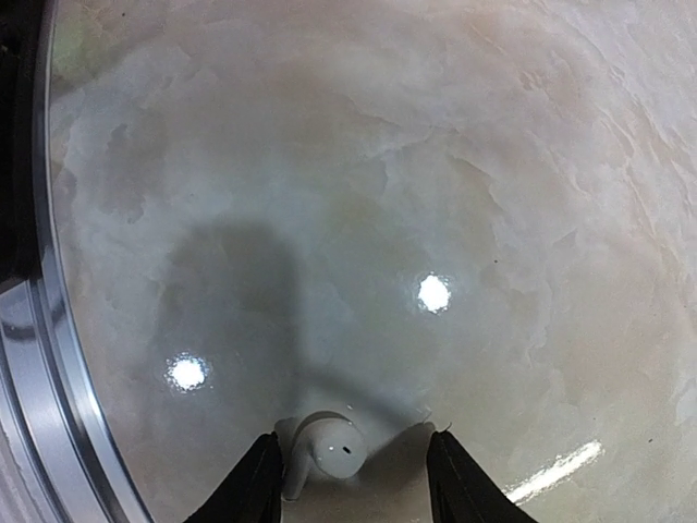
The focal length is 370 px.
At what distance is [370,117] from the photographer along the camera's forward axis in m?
0.11

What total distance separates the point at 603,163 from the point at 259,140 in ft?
0.39

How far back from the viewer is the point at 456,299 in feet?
0.33

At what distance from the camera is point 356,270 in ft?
0.33

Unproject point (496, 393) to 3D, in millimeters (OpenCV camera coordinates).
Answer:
(43, 39, 99)

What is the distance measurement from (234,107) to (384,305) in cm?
7.6

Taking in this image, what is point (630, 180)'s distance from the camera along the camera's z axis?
0.11m

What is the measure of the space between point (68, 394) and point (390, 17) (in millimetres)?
171

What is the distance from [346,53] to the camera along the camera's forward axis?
4.29 inches

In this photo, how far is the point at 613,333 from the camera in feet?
0.34

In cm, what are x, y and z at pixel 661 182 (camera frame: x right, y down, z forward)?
(12.4, -3.1, 10.9)

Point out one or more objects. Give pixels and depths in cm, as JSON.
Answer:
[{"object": "short stem", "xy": [295, 476], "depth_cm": 9.4}]

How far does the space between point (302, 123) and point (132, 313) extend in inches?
3.03

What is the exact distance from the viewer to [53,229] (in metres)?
0.10

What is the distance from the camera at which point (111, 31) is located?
0.356 feet
